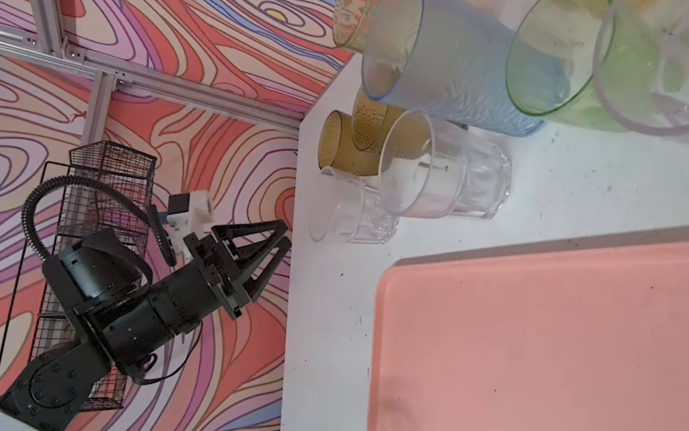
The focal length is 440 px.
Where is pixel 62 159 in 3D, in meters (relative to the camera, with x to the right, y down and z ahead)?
(-0.485, -0.091, 0.802)

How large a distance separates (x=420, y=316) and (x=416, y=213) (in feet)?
0.470

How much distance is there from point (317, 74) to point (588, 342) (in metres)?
0.707

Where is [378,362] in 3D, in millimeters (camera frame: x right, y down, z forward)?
(40, 158, 501)

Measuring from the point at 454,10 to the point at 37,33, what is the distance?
773mm

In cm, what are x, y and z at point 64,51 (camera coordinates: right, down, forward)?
(-49.0, -27.3, 81.4)

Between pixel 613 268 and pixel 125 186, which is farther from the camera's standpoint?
pixel 125 186

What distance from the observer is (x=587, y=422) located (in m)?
0.265

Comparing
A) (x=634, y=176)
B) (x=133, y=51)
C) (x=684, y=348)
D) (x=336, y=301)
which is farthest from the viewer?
(x=133, y=51)

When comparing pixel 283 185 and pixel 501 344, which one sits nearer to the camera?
pixel 501 344

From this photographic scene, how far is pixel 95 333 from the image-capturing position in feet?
1.451

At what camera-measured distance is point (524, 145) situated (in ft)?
1.163

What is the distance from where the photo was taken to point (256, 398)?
2.778ft

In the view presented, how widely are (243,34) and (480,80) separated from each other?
0.590 metres

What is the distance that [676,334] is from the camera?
0.741 feet

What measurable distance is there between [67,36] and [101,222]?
0.320 metres

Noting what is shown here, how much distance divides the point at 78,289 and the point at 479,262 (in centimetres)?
37.4

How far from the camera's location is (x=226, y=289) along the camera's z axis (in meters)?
0.475

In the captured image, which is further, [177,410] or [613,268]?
[177,410]

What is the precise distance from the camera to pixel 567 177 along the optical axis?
0.310 meters

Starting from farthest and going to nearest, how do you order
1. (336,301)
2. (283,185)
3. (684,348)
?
(283,185) > (336,301) > (684,348)

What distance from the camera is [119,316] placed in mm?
452

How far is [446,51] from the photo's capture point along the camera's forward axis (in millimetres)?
271
